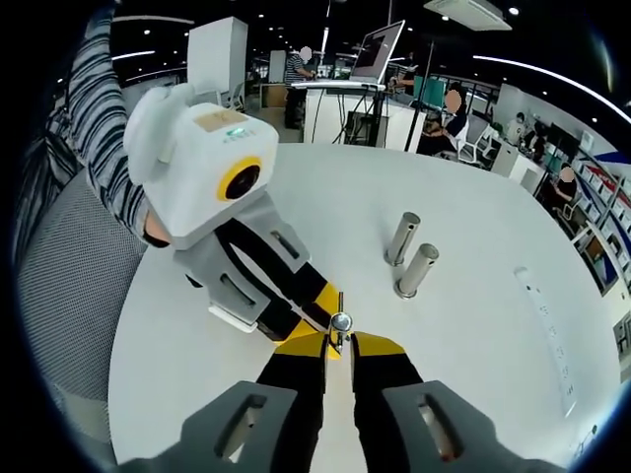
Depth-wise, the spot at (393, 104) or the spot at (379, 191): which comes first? The spot at (379, 191) is nearer.
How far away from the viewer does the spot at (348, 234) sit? 10.5 inches.
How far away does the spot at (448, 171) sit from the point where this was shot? Approximately 19.2 inches.
